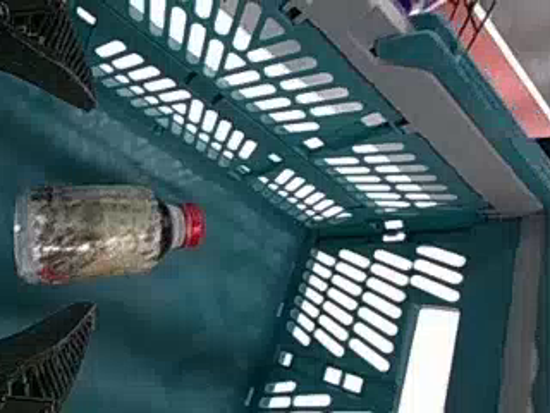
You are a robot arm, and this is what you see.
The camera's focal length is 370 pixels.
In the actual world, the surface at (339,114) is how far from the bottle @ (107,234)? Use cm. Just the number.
16.8

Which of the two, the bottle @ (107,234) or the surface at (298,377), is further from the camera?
surface at (298,377)

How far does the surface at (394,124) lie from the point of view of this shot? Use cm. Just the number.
22.9

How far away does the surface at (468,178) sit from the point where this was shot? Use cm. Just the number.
24.9

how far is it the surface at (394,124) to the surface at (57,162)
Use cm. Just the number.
25.4

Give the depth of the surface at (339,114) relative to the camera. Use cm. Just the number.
24.2

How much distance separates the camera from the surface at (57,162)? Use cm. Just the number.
28.6

